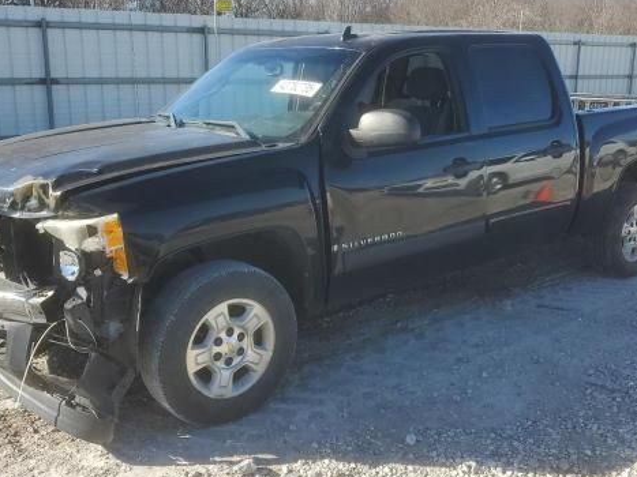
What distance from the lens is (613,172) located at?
558cm

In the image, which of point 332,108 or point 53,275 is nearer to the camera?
point 53,275

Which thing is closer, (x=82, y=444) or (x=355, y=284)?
(x=82, y=444)

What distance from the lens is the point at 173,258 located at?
3.43 meters

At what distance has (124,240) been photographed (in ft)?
10.0

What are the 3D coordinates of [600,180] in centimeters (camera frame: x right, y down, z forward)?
(213, -44, 549)

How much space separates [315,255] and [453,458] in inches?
47.4

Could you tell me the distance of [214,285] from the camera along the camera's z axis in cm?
333

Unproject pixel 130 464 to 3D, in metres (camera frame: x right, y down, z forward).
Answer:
(-0.85, 1.02, 3.26)

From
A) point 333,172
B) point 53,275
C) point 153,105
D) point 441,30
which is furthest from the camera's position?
point 153,105

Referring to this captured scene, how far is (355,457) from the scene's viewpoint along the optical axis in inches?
132

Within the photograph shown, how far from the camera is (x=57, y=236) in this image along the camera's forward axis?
306 centimetres

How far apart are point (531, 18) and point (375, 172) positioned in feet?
127

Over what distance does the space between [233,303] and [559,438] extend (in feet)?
5.58

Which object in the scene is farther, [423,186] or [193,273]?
[423,186]

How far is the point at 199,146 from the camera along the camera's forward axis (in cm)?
365

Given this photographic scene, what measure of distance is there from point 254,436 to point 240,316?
0.58 metres

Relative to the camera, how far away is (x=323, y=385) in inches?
159

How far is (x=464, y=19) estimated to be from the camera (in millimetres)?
40600

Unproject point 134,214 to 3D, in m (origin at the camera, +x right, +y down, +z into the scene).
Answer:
(-0.80, -0.10, 3.10)

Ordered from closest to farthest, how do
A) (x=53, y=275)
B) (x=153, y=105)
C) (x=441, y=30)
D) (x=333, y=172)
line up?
(x=53, y=275), (x=333, y=172), (x=441, y=30), (x=153, y=105)

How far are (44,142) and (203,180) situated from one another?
1.26m

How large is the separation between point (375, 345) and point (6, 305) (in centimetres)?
228
